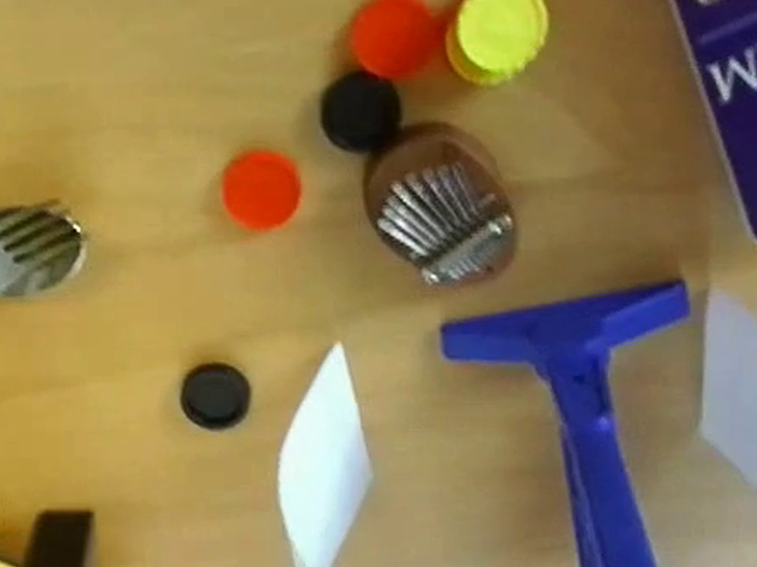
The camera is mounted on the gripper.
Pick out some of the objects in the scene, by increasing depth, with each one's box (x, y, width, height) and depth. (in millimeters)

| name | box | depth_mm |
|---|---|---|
| black round token | [320, 70, 83, 84] | 492 |
| red round token | [222, 150, 79, 81] | 514 |
| black round token | [181, 364, 70, 66] | 567 |

